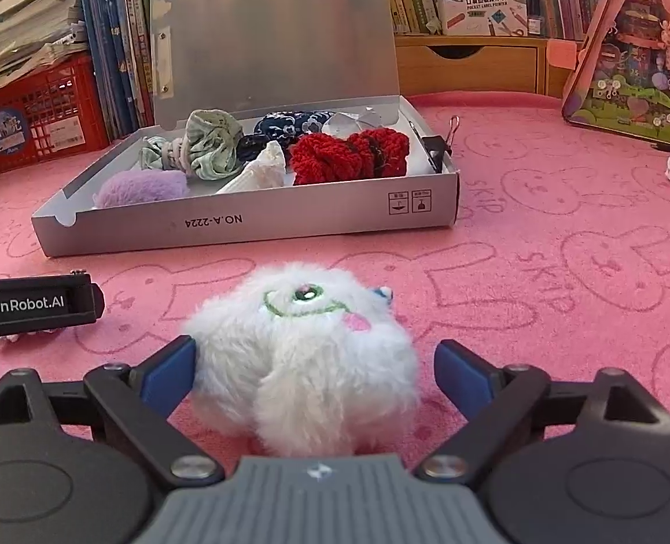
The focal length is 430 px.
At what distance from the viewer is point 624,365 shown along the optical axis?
0.156 m

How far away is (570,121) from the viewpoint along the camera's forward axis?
425 millimetres

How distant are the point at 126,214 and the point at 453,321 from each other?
0.207m

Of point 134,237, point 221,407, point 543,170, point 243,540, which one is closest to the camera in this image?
point 243,540

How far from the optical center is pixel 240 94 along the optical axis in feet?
1.632

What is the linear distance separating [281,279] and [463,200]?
0.195 metres

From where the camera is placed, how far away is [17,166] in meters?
0.540

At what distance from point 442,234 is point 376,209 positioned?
0.044m

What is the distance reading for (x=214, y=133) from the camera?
1.103 feet

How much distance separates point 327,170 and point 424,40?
1.122 feet

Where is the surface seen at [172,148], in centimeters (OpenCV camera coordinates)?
(-13.8, -10.4, 33.9)

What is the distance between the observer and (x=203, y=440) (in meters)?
0.140

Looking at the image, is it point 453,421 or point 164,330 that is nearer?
point 453,421

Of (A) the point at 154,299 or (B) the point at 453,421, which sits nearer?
(B) the point at 453,421

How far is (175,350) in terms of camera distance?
11.6 cm

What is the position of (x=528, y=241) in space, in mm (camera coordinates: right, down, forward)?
(118, -17, 244)

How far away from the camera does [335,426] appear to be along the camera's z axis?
0.110m

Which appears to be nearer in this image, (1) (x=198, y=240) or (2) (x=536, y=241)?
(2) (x=536, y=241)

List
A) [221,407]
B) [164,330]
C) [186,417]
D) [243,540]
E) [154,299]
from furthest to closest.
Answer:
[154,299] → [164,330] → [186,417] → [221,407] → [243,540]

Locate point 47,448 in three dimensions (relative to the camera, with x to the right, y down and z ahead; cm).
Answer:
(-4.6, 3.0, 5.4)

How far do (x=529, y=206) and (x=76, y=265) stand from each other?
321 millimetres

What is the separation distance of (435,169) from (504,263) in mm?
94

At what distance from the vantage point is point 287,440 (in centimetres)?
11.2
